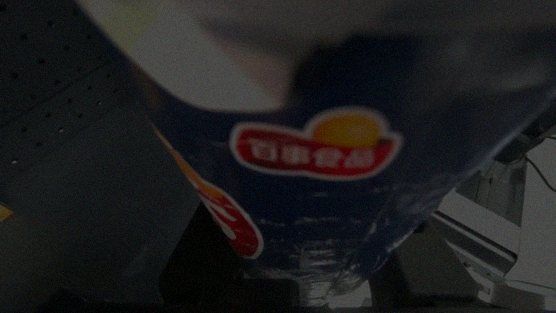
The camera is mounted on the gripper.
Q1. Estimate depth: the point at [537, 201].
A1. 0.362 metres

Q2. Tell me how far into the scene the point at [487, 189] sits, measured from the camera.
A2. 0.376 metres

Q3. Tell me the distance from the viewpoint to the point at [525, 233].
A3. 0.338 metres

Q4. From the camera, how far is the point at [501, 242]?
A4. 0.332 metres

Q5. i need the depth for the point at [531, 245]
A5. 0.330 metres

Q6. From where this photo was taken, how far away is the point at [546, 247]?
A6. 0.329 metres

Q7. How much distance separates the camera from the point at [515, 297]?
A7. 0.308 metres

